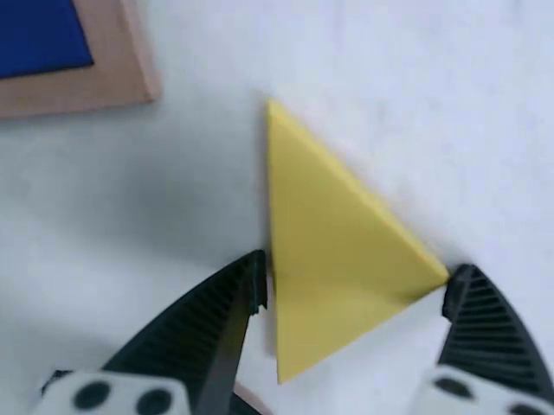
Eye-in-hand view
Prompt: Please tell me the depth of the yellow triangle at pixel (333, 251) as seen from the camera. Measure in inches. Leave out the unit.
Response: 4.4

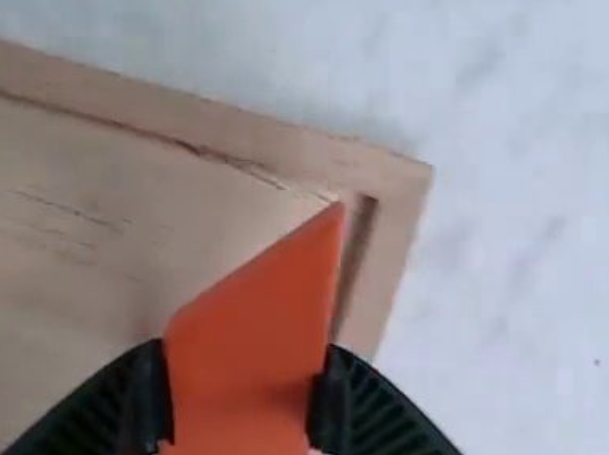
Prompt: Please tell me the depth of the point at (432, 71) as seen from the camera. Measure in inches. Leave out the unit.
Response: 6.1

